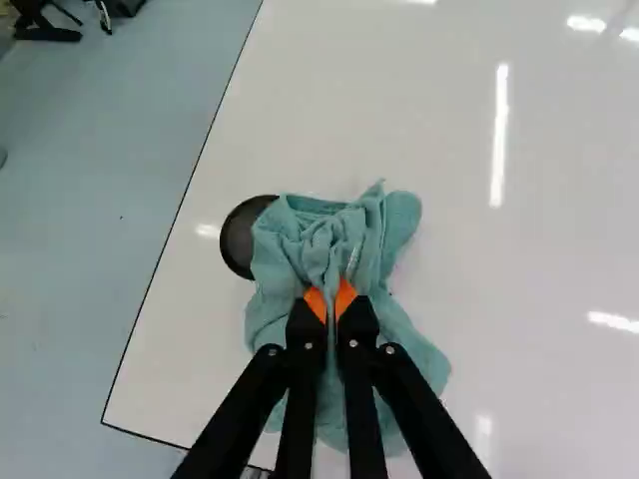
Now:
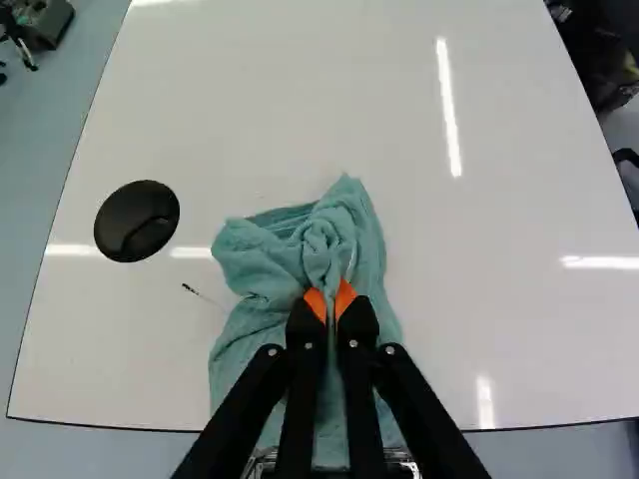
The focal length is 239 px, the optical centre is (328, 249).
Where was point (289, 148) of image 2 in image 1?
[432, 190]
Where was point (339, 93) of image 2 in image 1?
[489, 139]
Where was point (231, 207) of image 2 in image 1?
hidden
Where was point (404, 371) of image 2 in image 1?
on the gripper
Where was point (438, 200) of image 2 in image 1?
[589, 279]
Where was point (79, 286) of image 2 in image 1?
[201, 296]
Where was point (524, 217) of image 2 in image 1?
out of view
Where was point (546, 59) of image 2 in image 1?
out of view
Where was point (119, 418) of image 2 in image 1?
hidden
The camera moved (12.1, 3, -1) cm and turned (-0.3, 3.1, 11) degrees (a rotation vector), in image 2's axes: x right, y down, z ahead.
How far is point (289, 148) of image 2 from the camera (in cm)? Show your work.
Match in image 1: (432, 190)
Lens distortion: small
With the camera's turn undone = (432, 190) rotated by (0.3, -3.1, -11) degrees = (404, 173)
Disparity in x = 404 − 289 = 115 px
Pixels from centre = 404 − 328 = 76 px
Depth = (focal length × move right − pixels from centre × move ahead) / disparity = (239 × 12.1 − 76 × (-1)) / 115 = (2891.9 − (-76)) / 115 = 2967.9 / 115 = 25.8 cm
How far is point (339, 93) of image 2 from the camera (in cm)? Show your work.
Match in image 1: (489, 139)
Lens distortion: small
With the camera's turn undone = (489, 139) rotated by (0.3, -3.1, -11) degrees = (448, 114)
Disparity in x = 448 − 339 = 109 px
Pixels from centre = 448 − 328 = 120 px
Depth = (focal length × move right − pixels from centre × move ahead) / disparity = (239 × 12.1 − 120 × (-1)) / 109 = (2891.9 − (-120)) / 109 = 3011.9 / 109 = 27.6 cm
